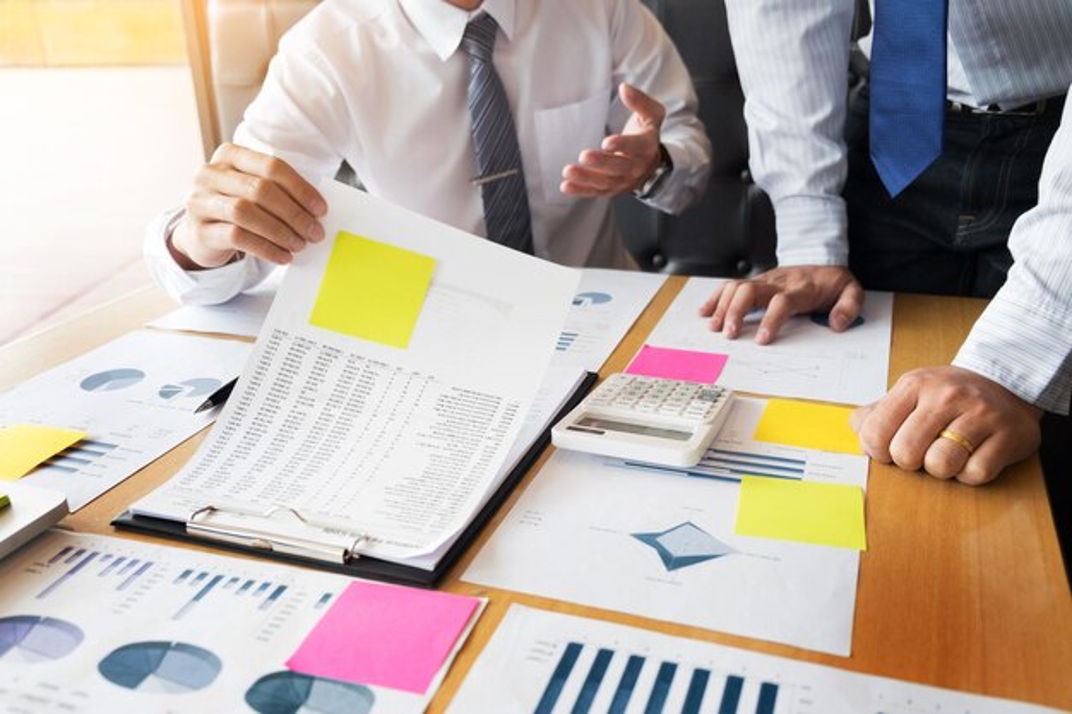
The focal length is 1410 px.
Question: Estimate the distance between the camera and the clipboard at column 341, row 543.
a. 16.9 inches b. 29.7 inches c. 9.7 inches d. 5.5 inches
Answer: b. 29.7 inches

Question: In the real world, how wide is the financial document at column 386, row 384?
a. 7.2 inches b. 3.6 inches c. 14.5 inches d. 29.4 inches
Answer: a. 7.2 inches

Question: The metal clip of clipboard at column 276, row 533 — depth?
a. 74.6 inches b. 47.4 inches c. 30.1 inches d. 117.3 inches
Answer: c. 30.1 inches

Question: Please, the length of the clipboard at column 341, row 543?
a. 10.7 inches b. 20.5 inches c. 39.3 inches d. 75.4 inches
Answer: a. 10.7 inches

